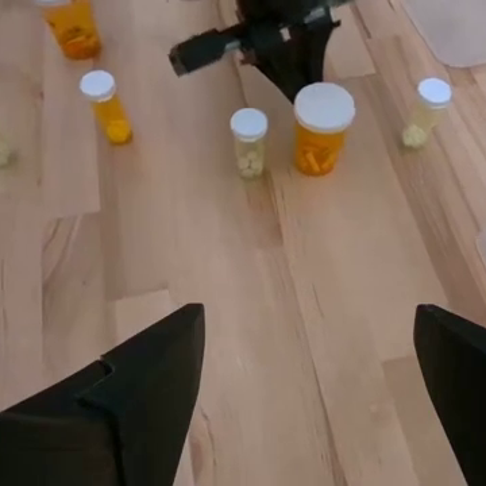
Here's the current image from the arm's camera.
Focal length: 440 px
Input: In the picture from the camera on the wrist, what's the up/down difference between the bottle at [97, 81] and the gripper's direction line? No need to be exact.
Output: Up by 2 inches
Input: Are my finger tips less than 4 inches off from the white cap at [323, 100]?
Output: No
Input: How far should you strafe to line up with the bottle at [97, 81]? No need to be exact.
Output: Left by 6 inches
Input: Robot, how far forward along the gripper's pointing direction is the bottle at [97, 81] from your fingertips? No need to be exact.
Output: Approximately 10 inches
